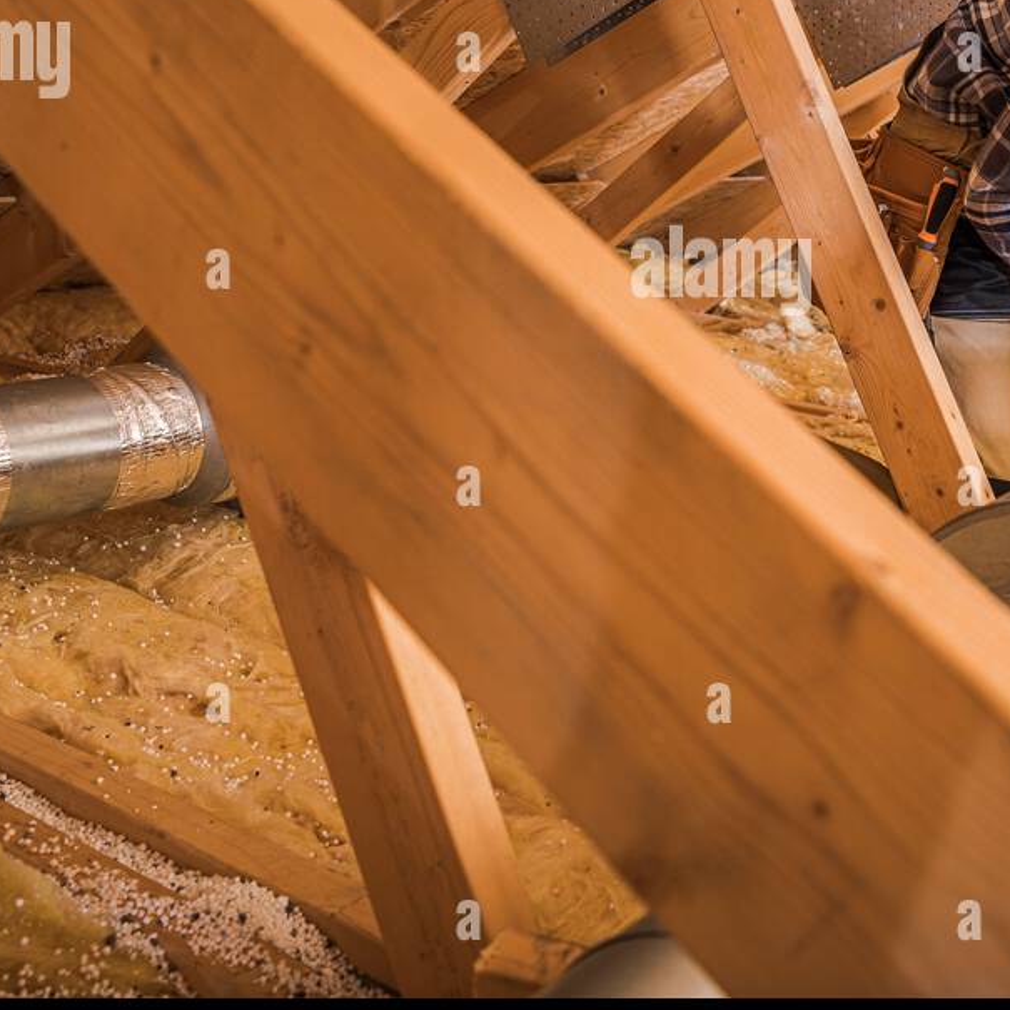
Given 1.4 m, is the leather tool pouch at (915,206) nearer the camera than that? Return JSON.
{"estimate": false}
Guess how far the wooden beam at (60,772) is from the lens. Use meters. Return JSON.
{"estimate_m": 1.59}
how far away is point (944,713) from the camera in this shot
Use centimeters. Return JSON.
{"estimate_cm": 80}
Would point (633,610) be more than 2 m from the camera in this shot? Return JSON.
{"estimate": false}
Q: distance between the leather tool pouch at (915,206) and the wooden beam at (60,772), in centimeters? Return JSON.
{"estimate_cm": 117}
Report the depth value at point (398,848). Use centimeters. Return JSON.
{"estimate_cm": 122}
